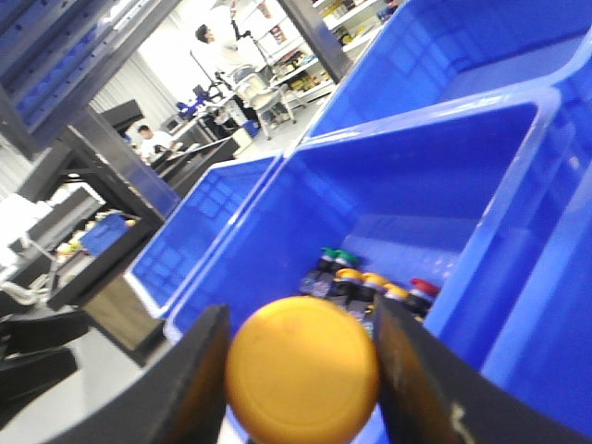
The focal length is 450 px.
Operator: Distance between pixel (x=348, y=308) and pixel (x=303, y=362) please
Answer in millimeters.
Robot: About 450 millimeters.
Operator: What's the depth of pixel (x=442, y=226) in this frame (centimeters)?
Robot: It's about 54.6 centimeters away.
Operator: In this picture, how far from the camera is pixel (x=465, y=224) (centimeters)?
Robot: Its depth is about 52.0 centimeters.
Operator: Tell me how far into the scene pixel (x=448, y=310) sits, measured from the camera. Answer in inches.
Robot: Estimated at 10.7 inches.
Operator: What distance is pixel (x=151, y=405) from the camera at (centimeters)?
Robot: That's 7.3 centimeters.
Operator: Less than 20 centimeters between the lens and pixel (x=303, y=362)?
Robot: Yes
